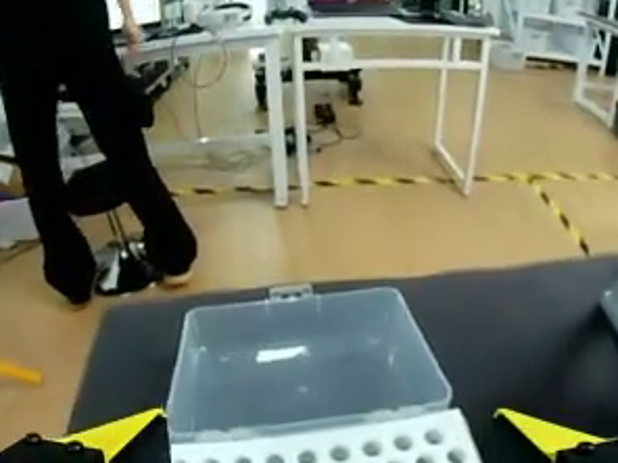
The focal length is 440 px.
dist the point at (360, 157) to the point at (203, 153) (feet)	2.7
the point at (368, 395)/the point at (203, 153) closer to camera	point at (368, 395)
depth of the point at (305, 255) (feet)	5.2
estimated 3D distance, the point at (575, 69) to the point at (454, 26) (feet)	11.2
